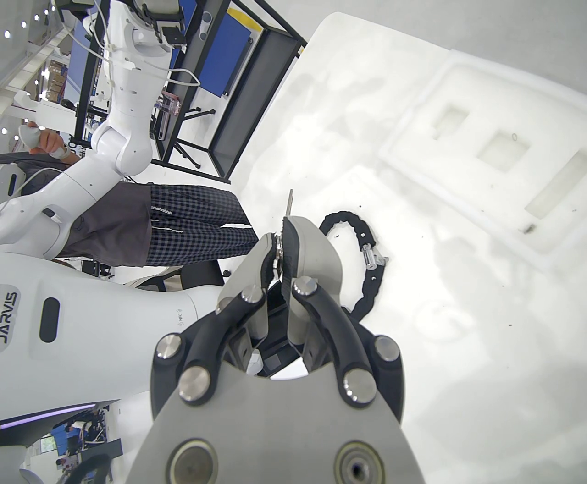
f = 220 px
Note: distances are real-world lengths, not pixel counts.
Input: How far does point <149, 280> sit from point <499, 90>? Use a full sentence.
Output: The distance of point <499, 90> from point <149, 280> is about 1800 millimeters.
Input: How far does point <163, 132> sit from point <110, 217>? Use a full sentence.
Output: The distance of point <110, 217> from point <163, 132> is about 611 millimeters.
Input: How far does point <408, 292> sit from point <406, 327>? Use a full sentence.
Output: The distance of point <406, 327> from point <408, 292> is about 65 millimeters.
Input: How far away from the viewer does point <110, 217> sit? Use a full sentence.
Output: The distance between the lens and point <110, 217> is 752 millimeters.
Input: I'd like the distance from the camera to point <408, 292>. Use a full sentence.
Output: Point <408, 292> has a depth from the camera of 394 millimeters.
